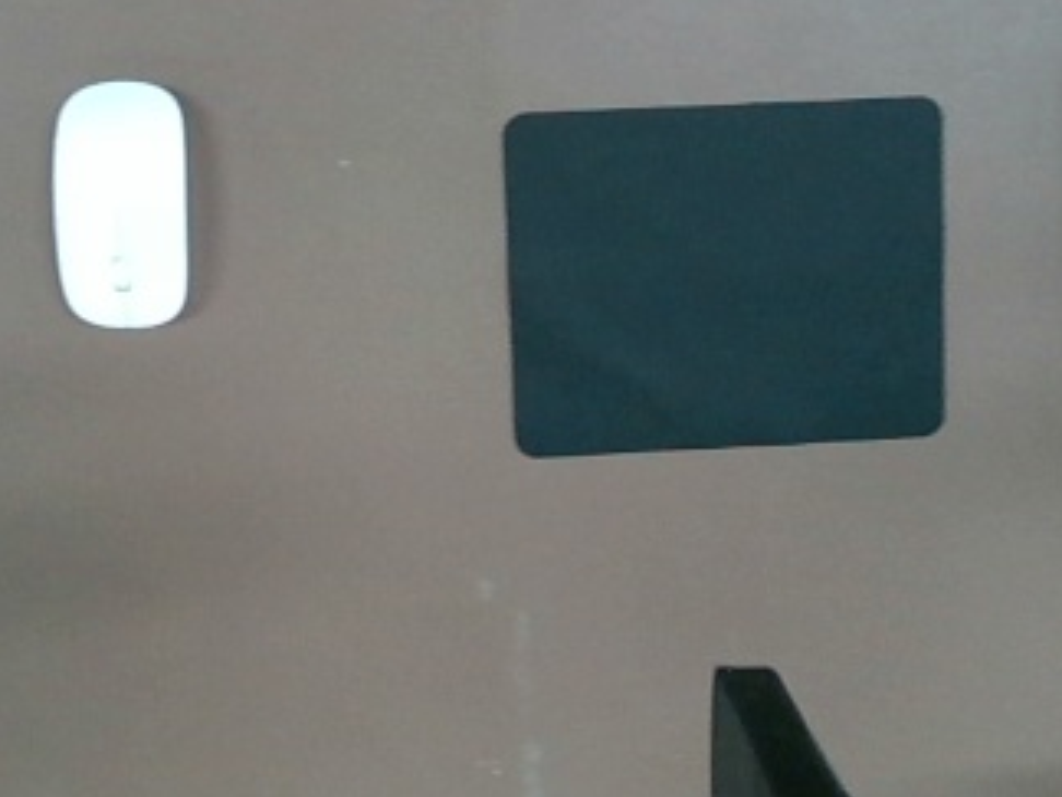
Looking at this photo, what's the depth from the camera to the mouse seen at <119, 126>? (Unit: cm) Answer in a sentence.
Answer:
The distance from the camera to the mouse seen at <119, 126> is 57.9 centimetres.
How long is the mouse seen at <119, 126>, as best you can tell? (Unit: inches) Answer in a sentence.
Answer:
Physically, the mouse seen at <119, 126> is about 4.5 inches in length.
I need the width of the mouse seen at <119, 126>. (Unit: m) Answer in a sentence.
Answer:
A grasp on the mouse seen at <119, 126> requires a jaw opening of about 0.060 metres.
